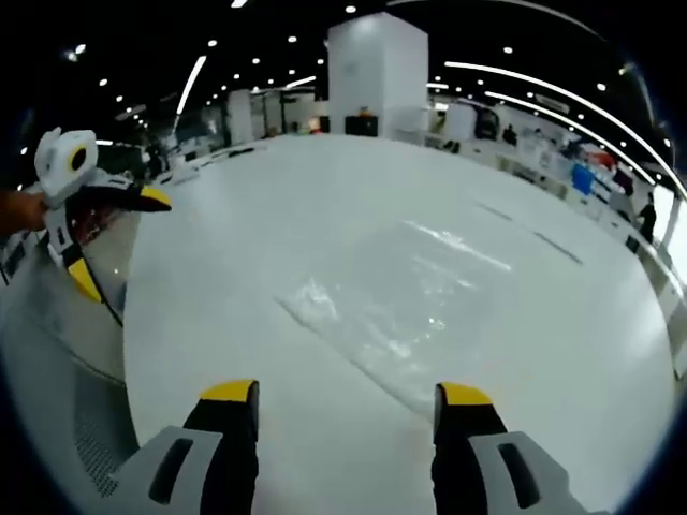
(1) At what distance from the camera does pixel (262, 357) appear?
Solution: 15.2 centimetres
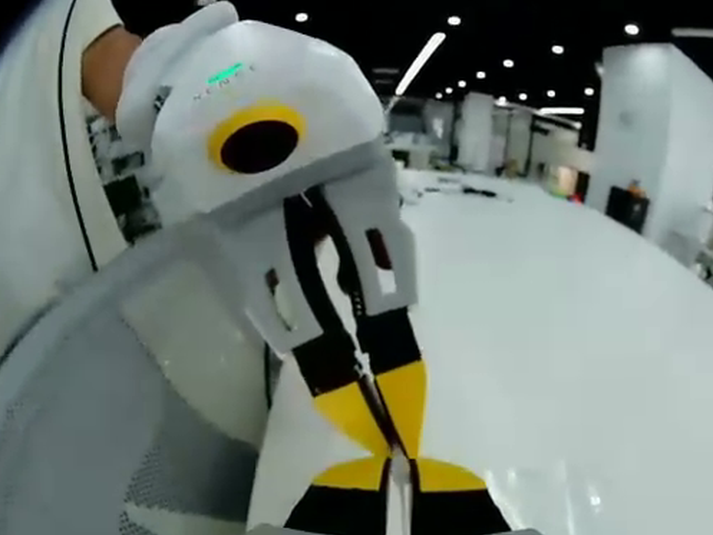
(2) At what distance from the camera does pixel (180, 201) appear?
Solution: 8.5 centimetres
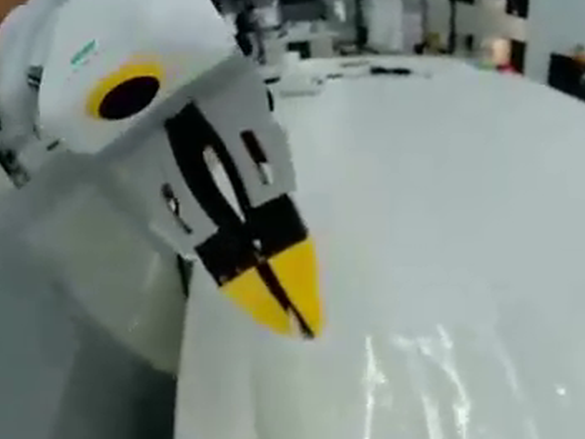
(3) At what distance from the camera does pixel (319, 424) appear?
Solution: 18.1 centimetres
